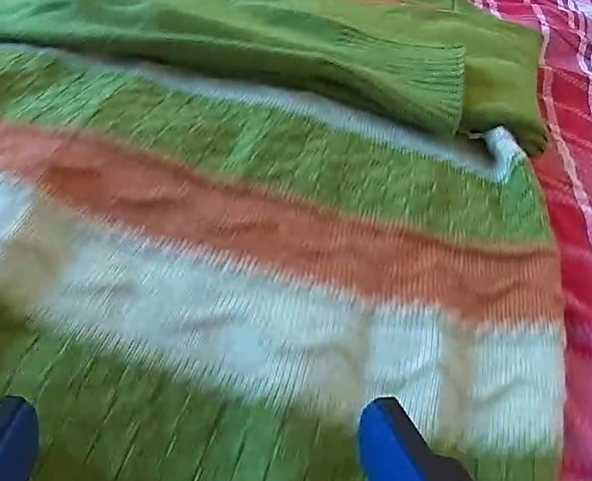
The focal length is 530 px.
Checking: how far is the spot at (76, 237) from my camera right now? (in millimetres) 147 millimetres
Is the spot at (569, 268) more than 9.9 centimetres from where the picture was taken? yes
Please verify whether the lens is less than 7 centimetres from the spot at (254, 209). no
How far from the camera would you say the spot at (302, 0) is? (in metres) 0.28 metres
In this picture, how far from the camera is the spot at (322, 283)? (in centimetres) 16 centimetres
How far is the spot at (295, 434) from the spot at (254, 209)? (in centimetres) 7 centimetres
